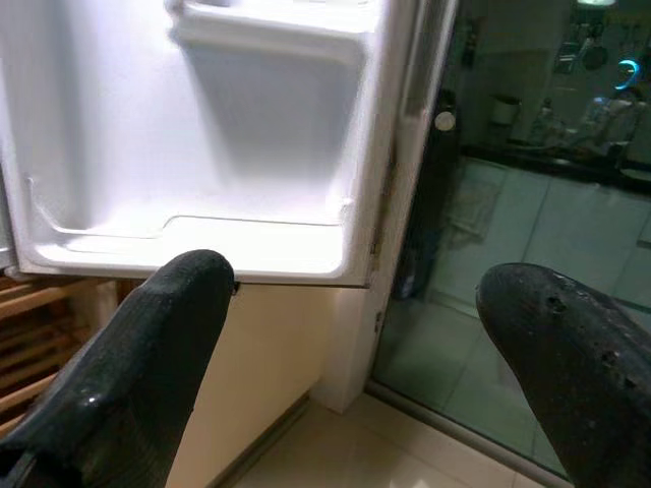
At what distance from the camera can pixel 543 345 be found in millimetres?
78

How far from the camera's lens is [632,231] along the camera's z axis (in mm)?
954

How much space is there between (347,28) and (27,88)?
28.4 cm

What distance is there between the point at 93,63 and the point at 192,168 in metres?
0.123

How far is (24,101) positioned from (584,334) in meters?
0.441

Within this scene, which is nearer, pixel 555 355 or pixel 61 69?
pixel 555 355

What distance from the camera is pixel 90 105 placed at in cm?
38.4

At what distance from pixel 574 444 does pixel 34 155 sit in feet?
1.465

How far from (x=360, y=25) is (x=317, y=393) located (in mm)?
1003

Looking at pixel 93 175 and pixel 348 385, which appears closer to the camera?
pixel 93 175

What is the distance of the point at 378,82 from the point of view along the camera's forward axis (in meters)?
0.395

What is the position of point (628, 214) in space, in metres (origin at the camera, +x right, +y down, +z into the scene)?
(0.701, -0.060, 0.951)

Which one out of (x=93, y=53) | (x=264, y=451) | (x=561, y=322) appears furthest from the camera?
(x=264, y=451)

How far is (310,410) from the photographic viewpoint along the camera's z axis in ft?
3.685

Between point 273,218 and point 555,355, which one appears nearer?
point 555,355

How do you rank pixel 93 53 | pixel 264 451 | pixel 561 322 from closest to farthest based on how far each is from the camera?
pixel 561 322 → pixel 93 53 → pixel 264 451

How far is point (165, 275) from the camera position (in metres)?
0.079

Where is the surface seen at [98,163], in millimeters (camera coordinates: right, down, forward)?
(-221, -75, 404)

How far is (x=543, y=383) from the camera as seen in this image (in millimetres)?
79

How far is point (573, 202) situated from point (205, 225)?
91.8cm

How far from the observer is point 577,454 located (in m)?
0.071

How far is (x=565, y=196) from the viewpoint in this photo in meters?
1.002

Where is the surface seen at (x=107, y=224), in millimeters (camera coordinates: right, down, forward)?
(-221, -16, 420)
